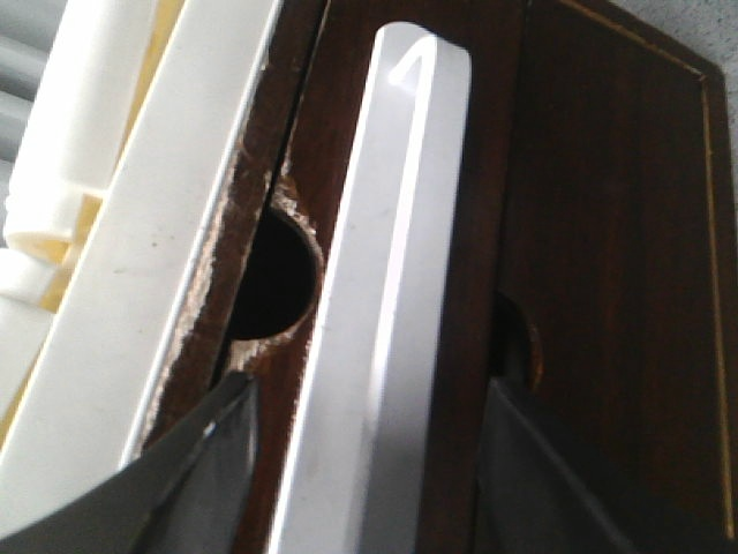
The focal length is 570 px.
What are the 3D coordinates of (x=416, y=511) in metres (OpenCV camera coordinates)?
(0.011, 0.060, 0.133)

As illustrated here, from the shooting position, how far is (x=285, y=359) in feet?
0.51

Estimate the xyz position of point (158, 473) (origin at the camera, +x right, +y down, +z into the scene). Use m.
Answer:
(-0.028, 0.029, 0.077)

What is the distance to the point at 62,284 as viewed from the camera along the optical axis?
149 millimetres

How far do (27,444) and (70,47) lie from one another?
0.354ft

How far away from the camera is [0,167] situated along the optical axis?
0.65 metres

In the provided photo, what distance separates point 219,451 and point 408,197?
3.44 inches

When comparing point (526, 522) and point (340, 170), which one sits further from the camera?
point (340, 170)

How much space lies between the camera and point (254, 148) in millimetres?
167

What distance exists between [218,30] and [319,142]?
4.6 centimetres

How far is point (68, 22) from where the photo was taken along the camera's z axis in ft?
0.55

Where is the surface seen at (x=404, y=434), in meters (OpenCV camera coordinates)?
(0.008, 0.043, 0.137)

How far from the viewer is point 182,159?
162mm

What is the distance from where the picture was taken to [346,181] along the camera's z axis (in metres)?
0.16

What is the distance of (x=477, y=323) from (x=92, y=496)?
12.9cm

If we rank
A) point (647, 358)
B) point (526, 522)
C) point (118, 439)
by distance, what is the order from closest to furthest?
point (526, 522) < point (118, 439) < point (647, 358)

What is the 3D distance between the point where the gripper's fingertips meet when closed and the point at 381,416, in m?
0.02

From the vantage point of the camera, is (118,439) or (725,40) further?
(725,40)

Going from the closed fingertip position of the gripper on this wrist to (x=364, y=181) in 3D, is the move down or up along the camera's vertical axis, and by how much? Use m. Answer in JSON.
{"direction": "up", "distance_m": 0.053}

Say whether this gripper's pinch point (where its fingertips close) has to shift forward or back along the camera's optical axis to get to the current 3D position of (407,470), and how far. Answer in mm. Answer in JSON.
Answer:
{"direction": "forward", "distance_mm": 19}

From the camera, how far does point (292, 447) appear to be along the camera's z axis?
0.14 metres

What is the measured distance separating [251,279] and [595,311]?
0.401 feet

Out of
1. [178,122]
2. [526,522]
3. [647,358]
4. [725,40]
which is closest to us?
[526,522]

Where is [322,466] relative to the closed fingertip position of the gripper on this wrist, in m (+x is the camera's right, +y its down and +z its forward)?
(-0.011, 0.017, 0.018)

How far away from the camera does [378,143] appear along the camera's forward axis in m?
0.17

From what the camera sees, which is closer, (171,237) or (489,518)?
(489,518)
